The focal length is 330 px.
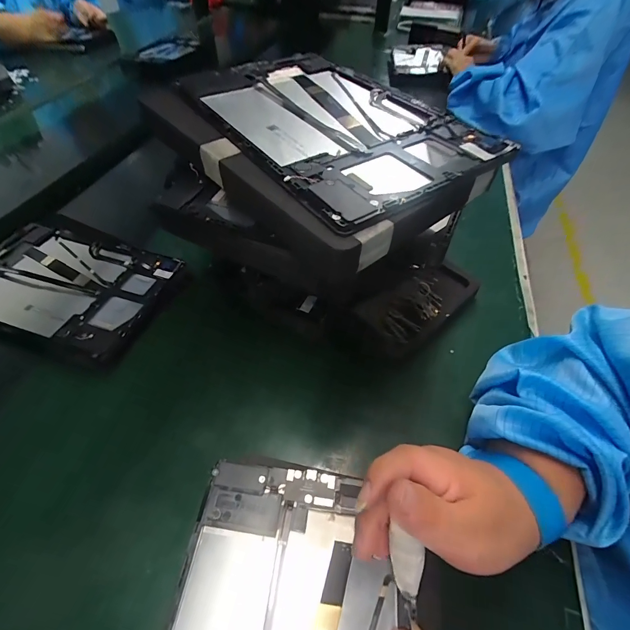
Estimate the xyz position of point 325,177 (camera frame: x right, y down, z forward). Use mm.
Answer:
(6, -80, 195)

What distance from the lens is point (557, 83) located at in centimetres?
61.4

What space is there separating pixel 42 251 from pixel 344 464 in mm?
445

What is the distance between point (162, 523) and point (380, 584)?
0.542 ft

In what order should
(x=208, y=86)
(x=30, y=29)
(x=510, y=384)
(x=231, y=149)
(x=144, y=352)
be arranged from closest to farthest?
(x=231, y=149), (x=510, y=384), (x=208, y=86), (x=144, y=352), (x=30, y=29)

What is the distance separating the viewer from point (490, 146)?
218 millimetres

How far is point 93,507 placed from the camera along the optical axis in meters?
0.26

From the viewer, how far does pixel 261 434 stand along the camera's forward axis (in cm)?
29.6

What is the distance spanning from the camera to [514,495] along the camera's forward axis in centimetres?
19.0

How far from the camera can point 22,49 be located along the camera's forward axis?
1000 millimetres

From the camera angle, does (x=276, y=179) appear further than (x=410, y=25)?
No

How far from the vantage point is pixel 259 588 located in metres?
0.21

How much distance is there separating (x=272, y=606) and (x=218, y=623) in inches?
1.31

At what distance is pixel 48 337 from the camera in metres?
0.34

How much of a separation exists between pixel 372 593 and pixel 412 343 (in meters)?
0.21

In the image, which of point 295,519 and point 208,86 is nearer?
point 295,519

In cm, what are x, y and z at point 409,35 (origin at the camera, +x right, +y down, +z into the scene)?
(33.7, -100.0, 119.5)

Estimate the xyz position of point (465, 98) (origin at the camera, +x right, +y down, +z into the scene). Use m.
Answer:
(0.321, -0.463, 0.714)

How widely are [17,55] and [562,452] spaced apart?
158.9 centimetres

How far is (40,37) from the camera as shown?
36.75 inches

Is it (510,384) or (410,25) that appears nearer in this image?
(510,384)

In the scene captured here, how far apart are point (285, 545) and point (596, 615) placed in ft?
0.69

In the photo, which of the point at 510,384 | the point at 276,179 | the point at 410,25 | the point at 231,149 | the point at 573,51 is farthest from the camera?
the point at 410,25
